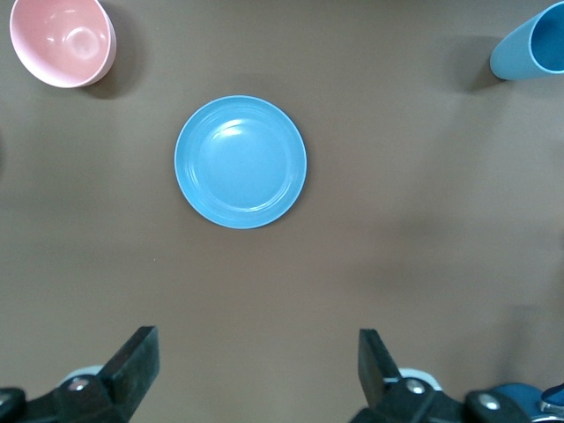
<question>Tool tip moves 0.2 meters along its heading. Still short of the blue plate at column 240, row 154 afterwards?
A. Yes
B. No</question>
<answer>A. Yes</answer>
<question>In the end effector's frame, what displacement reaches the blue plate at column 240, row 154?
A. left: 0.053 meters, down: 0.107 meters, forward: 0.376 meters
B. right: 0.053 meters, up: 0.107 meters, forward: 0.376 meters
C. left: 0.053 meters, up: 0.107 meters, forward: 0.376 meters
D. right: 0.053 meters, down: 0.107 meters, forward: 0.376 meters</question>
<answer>C. left: 0.053 meters, up: 0.107 meters, forward: 0.376 meters</answer>
